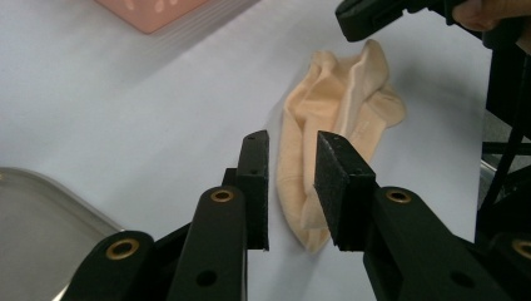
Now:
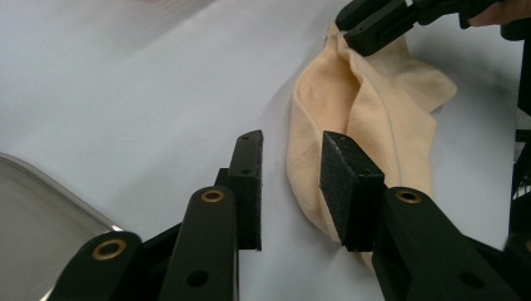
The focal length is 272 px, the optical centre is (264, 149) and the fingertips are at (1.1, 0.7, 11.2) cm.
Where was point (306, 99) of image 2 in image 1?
[296, 111]
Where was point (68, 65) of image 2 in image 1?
[84, 94]
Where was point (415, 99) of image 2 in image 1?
[380, 116]
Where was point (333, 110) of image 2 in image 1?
[320, 120]
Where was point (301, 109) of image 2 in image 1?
[291, 120]
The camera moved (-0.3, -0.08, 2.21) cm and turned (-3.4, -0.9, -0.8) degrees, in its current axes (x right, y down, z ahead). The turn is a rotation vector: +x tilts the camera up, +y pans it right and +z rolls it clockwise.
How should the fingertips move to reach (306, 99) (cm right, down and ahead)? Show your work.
In image 1: (296, 111)
Lens distortion: small
Without the rotation = (296, 111) rotated by (3.4, 0.9, 0.8) degrees = (301, 95)
Shift in x = 301 - 306 = -5 px, too small to triangulate
Estimated depth: about 17.2 cm
Right of the camera = (x - centre x) * depth / focal length = (306 - 264) * 17.2 / 272 = 2.7 cm
Down from the camera = (y - centre y) * depth / focal length = (99 - 149) * 17.2 / 272 = -3.2 cm
Offset = (right, down, depth) - fingertips = (2.7, -3.2, 17.2) - (1.1, 0.7, 11.2) = (1.6, -3.9, 6.0) cm
Would the fingertips close on that exact spot? no
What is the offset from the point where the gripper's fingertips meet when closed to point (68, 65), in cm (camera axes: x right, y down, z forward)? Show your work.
In image 1: (84, 94)
Lens distortion: small
Without the rotation = (84, 94) rotated by (3.4, 0.9, 0.8) degrees = (89, 75)
Shift in x = 89 - 68 = 21 px
Pixels from centre = 89 - 264 = -175 px
Depth = (focal length * move right - pixels from centre * move ahead) / shift = (272 * (-0.3) - (-175) * 2.21) / 21 = (-81.6 - (-386.75)) / 21 = 305.15 / 21 = 14.5 cm
Right of the camera: about -10.6 cm
Down from the camera: about -4.5 cm
Offset = (right, down, depth) - fingertips = (-10.6, -4.5, 14.5) - (1.1, 0.7, 11.2) = (-11.7, -5.2, 3.3) cm
Would the fingertips close on that exact spot? no
